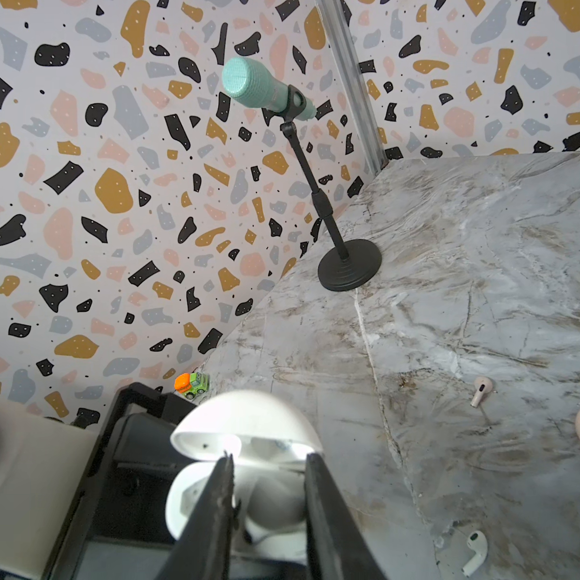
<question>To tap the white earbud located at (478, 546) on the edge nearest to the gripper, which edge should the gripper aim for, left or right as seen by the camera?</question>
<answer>left</answer>
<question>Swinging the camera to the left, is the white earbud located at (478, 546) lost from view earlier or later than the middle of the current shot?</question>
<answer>earlier</answer>
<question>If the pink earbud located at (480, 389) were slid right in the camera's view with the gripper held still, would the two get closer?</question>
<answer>no</answer>
